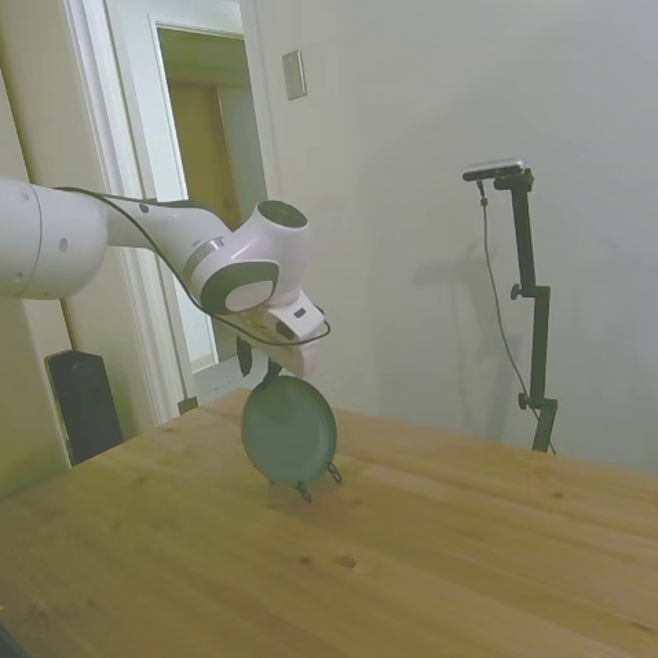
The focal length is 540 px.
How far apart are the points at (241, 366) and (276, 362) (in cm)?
9.5
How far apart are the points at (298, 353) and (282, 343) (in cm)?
3.7
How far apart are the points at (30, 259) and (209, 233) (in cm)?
25.6
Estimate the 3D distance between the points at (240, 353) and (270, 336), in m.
0.105
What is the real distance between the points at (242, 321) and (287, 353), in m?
0.091
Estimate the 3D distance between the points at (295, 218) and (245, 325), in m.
0.224
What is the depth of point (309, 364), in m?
0.816
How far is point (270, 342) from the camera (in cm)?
83.7
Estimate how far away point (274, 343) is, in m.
0.832
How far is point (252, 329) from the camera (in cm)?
84.9
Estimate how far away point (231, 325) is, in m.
0.878
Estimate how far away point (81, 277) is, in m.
0.520
